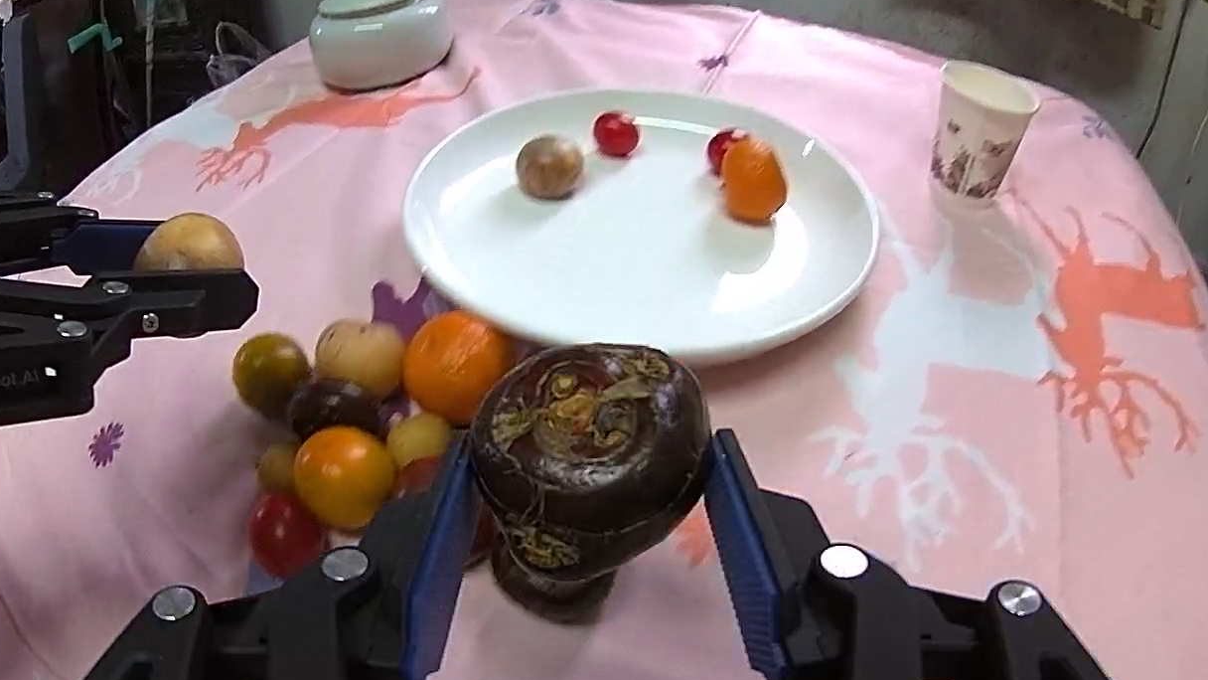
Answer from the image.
Measure the width of the dark chestnut near (588, 444) from the image.
(A) 2.8 cm
(B) 4.2 cm
Answer:
B
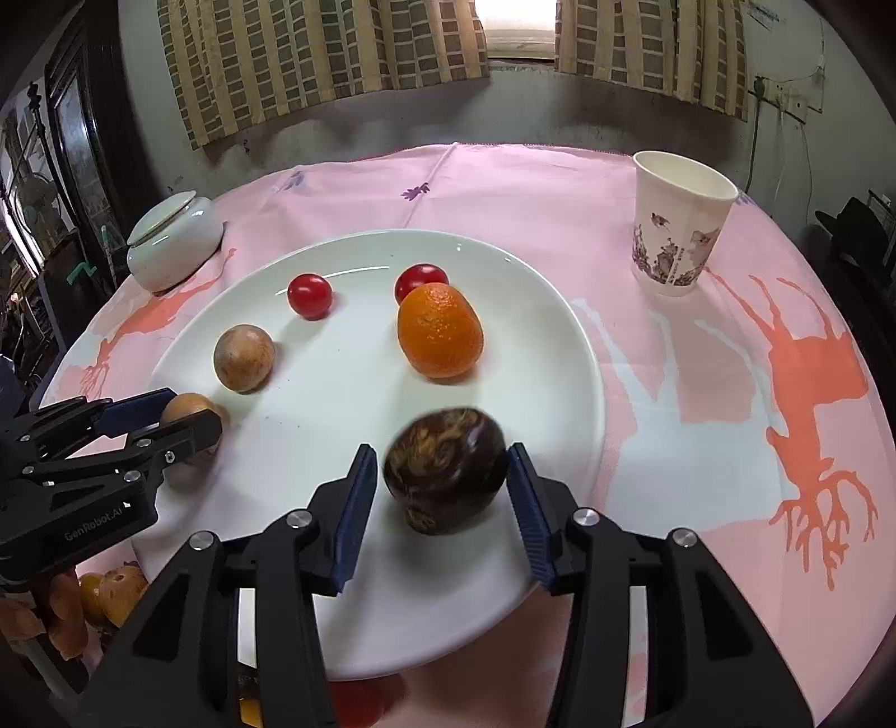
Measure the width of the dark purple fruit near (446, 476) from the image.
(A) 2.4 cm
(B) 4.1 cm
(C) 6.8 cm
(D) 11.4 cm
Answer:
B
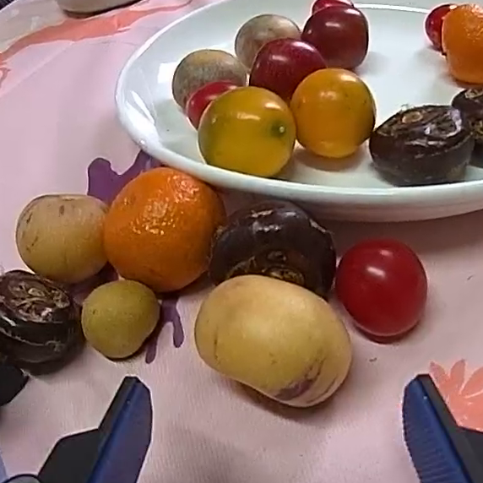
Measure the width of the yellow fruit near (273, 339) from the image.
(A) 1.8 cm
(B) 3.1 cm
Answer:
B
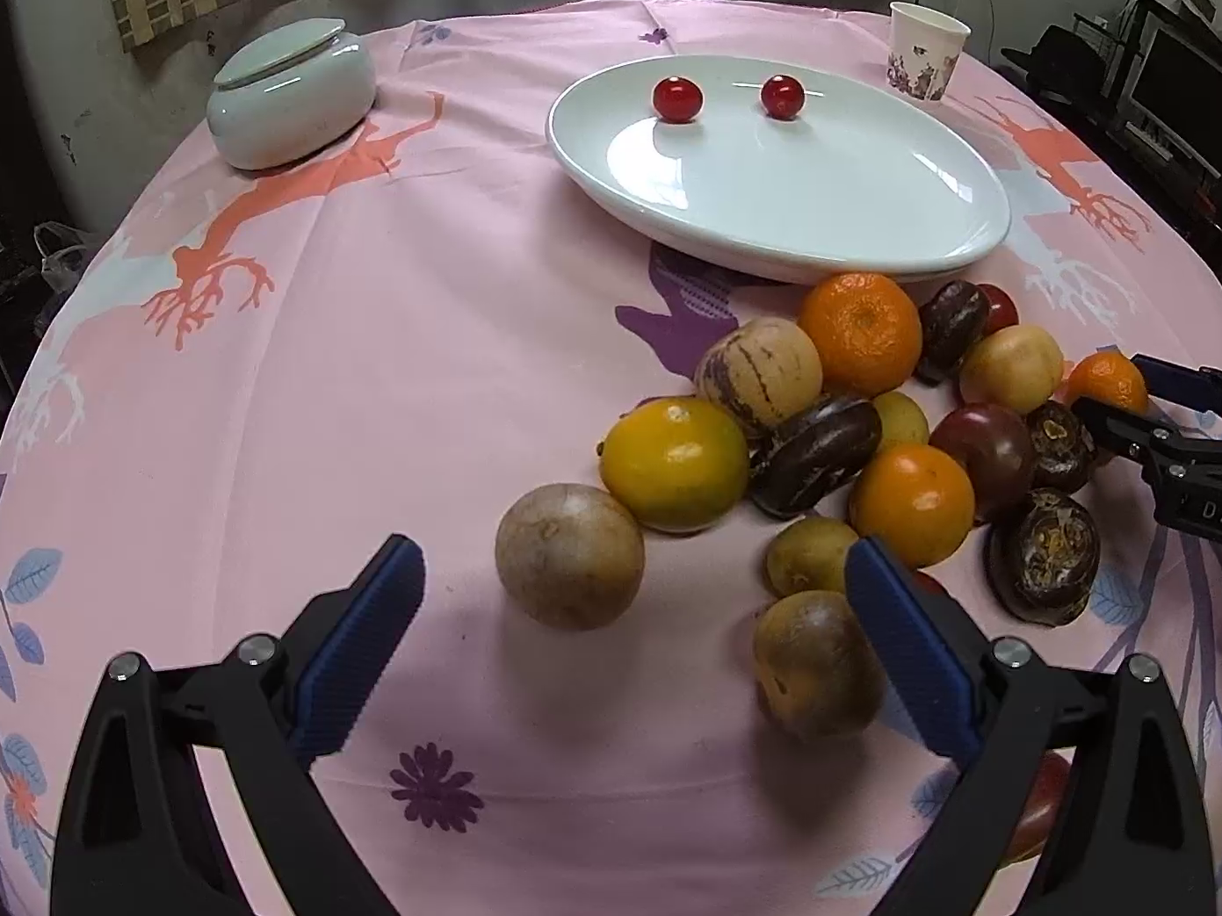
Measure the width of the brown round fruit near (569, 556) from the image.
(A) 4.0 cm
(B) 7.5 cm
(C) 1.2 cm
(D) 2.2 cm
Answer:
A
